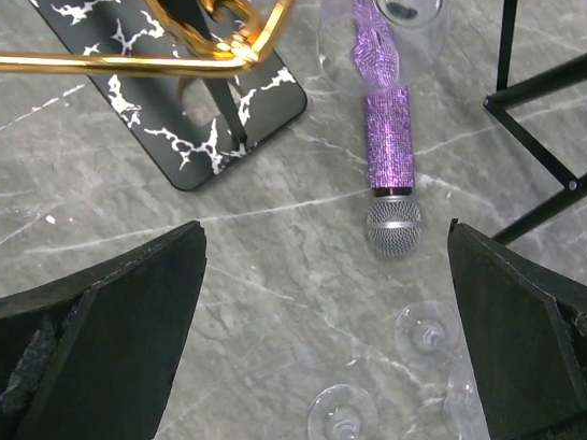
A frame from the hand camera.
Question: A scan reads the image's pixels row by row starting from the bottom. Which does it reach first, the purple microphone at (394, 216) or the purple glitter tube at (389, 133)?
(a) the purple glitter tube
(b) the purple microphone
Answer: (b) the purple microphone

Question: If the camera panned left, would the purple microphone at (394, 216)'s distance from the centre of the view grow?
(a) yes
(b) no
Answer: (a) yes

